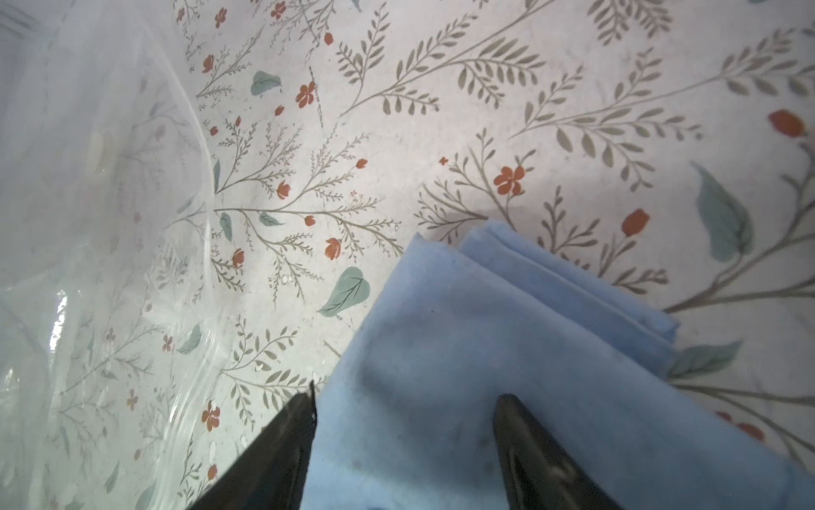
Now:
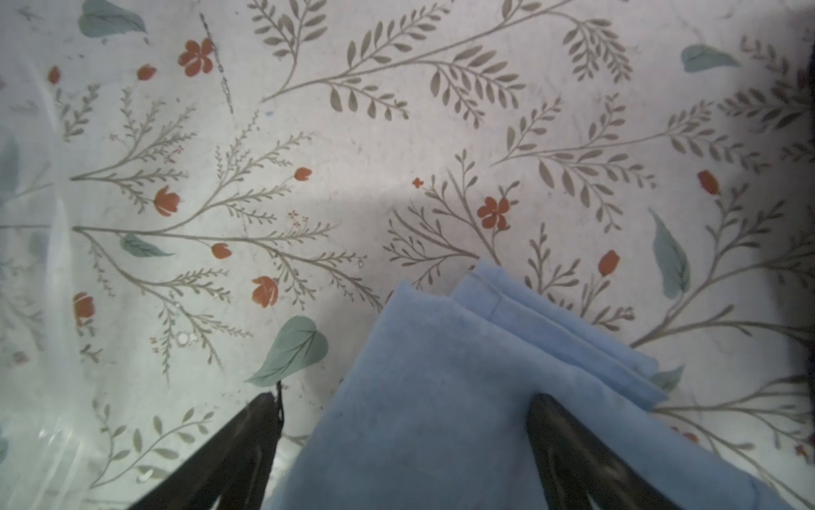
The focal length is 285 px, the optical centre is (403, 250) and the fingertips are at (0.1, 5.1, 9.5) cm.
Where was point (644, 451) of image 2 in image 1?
[642, 414]
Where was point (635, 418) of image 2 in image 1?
[633, 374]
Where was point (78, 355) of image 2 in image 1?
[234, 286]
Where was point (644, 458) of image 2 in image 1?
[640, 422]
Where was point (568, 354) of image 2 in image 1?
[564, 302]
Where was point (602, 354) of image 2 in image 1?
[604, 304]
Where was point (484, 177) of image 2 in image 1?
[502, 149]
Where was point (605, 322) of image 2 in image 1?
[628, 284]
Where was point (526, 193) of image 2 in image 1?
[542, 159]
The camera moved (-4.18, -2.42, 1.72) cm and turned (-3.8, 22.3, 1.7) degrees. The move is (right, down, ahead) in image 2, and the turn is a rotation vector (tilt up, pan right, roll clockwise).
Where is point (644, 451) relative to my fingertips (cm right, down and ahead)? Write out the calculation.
Match in image 1: (642, 414)
Lens distortion: small
With the camera's turn undone = (642, 414) rotated by (3.8, -22.3, -1.7) degrees = (493, 357)
Disparity in x = 493 - 644 = -151 px
Pixels from centre = 493 - 403 = 90 px
Depth = (focal length * move right - pixels from centre * move ahead) / disparity = (285 * (-4.18) - 90 * 1.72) / (-151) = (-1191.3 - 154.8) / (-151) = -1346.1 / (-151) = 8.9 cm
Right of the camera ~ 7.5 cm
Down from the camera ~ 5.9 cm
From the fingertips = (right, down, depth) - fingertips = (7.5, 5.9, 8.9) - (0.1, 5.1, 9.5) = (7.4, 0.8, -0.6) cm
Between the fingers? no
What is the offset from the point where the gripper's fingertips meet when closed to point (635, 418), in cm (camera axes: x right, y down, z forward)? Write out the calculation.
Match in image 1: (633, 374)
Lens distortion: small
With the camera's turn undone = (633, 374) rotated by (3.8, -22.3, -1.7) degrees = (488, 327)
Disparity in x = 488 - 635 = -147 px
Pixels from centre = 488 - 403 = 85 px
Depth = (focal length * move right - pixels from centre * move ahead) / disparity = (285 * (-4.18) - 85 * 1.72) / (-147) = (-1191.3 - 146.2) / (-147) = -1337.5 / (-147) = 9.1 cm
Right of the camera ~ 7.4 cm
Down from the camera ~ 5.1 cm
From the fingertips = (right, down, depth) - fingertips = (7.4, 5.1, 9.1) - (0.1, 5.1, 9.5) = (7.3, 0.0, -0.4) cm
Between the fingers? no
